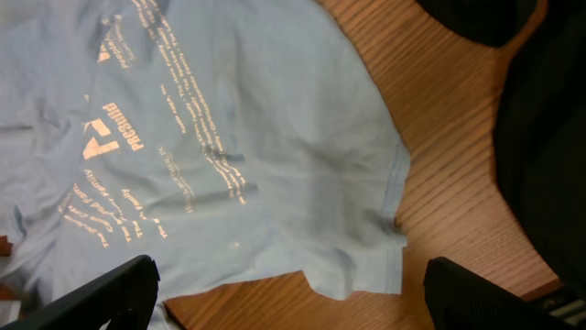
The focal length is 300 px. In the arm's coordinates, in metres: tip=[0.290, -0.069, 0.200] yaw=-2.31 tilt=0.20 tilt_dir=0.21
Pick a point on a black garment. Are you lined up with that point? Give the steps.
Black garment: pixel (487, 21)
Going straight down, the gripper lands at: (326, 134)
Offset right in the picture ≈ 0.123 m
Offset up in the picture ≈ 0.099 m
Picture right, in the arm's axes = (cos(yaw), sin(yaw)) = (cos(-2.31), sin(-2.31)) = (-0.674, -0.739)
Picture up, in the arm's axes = (-sin(yaw), cos(yaw)) = (0.739, -0.674)
Move = offset right * picture right + offset up * picture up = 0.123 * (-0.674, -0.739) + 0.099 * (0.739, -0.674) = (-0.010, -0.158) m
New position = tip + move = (0.290, -0.069) + (-0.010, -0.158) = (0.280, -0.227) m
Length of the move = sqrt((-0.010)^2 + (-0.158)^2) = 0.158 m
Lined up (within 0.02 m)? 0.158 >= 0.02, so no
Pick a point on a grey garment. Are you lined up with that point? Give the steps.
Grey garment: pixel (200, 141)
Going straight down, the gripper lands at: (326, 134)
Offset right in the picture ≈ -0.134 m
Offset up in the picture ≈ -0.013 m
Picture right, in the arm's axes = (cos(yaw), sin(yaw)) = (cos(-2.31), sin(-2.31)) = (-0.674, -0.739)
Picture up, in the arm's axes = (-sin(yaw), cos(yaw)) = (0.739, -0.674)
Move = offset right * picture right + offset up * picture up = -0.134 * (-0.674, -0.739) + (-0.013) * (0.739, -0.674) = (0.081, 0.108) m
New position = tip + move = (0.290, -0.069) + (0.081, 0.108) = (0.371, 0.039) m
Length of the move = sqrt(0.081^2 + 0.108^2) = 0.135 m
Lined up (within 0.02 m)? 0.135 >= 0.02, so no
